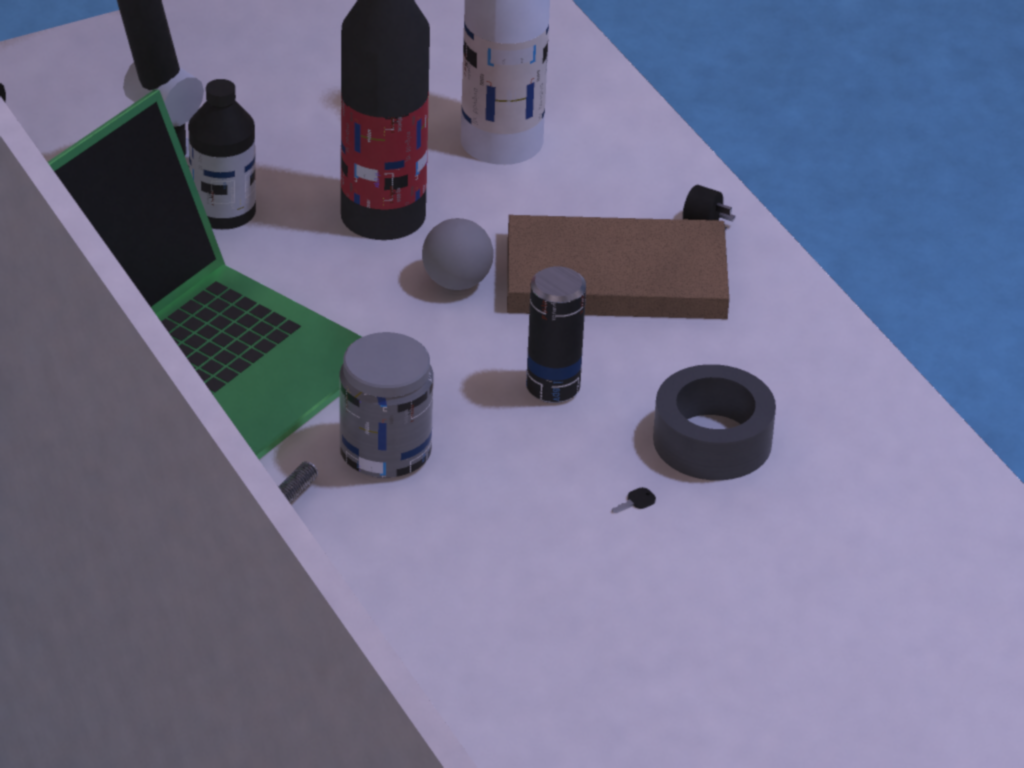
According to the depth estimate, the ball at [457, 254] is 3.67 m from the camera.
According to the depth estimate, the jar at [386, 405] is 3.44 m from the camera.
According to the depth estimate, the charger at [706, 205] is 3.78 m from the camera.
